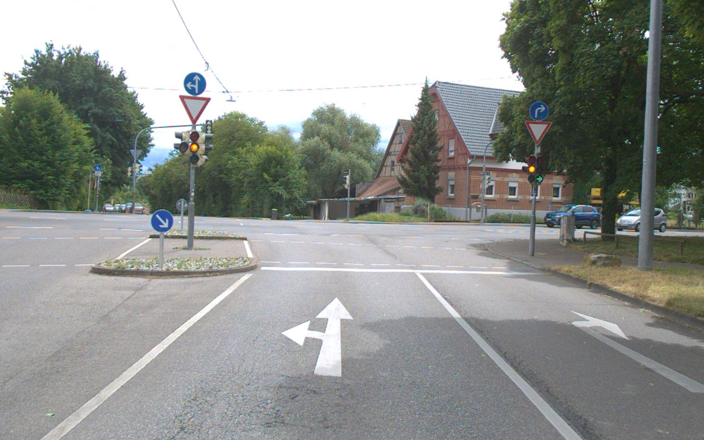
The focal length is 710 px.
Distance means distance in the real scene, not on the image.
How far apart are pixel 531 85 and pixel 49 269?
736 inches

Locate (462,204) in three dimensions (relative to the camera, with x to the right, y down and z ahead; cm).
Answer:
(838, -112, 5405)

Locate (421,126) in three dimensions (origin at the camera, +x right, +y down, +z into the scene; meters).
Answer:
(5.24, -6.73, 53.74)

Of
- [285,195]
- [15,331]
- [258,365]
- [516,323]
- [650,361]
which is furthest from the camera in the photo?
[285,195]

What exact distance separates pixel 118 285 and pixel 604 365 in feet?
25.9

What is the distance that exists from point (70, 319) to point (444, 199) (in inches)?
1929

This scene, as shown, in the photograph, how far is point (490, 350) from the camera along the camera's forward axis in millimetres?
7528

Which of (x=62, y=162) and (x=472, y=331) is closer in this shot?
(x=472, y=331)

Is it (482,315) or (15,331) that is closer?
(15,331)

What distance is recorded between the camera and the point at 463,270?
55.1 feet

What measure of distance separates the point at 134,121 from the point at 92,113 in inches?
172

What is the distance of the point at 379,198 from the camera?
6863 centimetres

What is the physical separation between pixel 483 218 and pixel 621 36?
29.9 m

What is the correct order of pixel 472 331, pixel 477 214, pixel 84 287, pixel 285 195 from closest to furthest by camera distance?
pixel 472 331
pixel 84 287
pixel 477 214
pixel 285 195

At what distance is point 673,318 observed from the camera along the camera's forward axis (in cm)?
1059

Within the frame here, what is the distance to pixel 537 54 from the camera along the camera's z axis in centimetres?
2517

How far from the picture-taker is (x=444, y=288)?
12959 mm

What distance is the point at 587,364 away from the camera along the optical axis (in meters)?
7.09

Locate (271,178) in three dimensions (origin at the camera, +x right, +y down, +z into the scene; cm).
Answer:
(-752, -365, 6660)

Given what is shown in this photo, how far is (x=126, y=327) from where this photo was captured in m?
8.17

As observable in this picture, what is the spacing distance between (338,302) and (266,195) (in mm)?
58276

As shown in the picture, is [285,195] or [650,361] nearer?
[650,361]

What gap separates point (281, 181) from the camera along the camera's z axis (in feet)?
219
